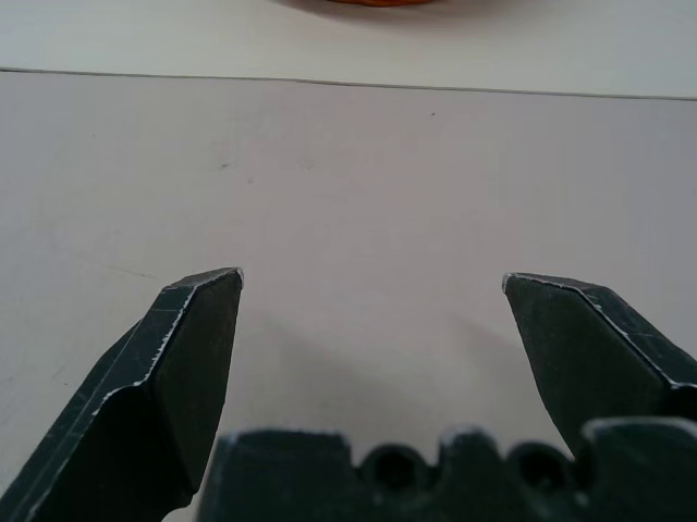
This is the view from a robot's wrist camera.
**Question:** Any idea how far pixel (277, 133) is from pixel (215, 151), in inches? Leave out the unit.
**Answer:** 1.2

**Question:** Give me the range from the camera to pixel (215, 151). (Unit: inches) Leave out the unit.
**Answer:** 7.3

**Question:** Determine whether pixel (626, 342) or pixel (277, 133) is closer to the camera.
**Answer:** pixel (626, 342)

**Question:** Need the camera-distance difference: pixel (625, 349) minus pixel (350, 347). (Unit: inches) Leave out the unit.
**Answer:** -2.7

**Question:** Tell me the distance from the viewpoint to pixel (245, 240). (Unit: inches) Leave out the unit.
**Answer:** 6.1

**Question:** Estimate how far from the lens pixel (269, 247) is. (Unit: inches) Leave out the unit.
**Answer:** 6.1

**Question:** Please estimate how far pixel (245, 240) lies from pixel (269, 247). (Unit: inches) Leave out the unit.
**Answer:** 0.4

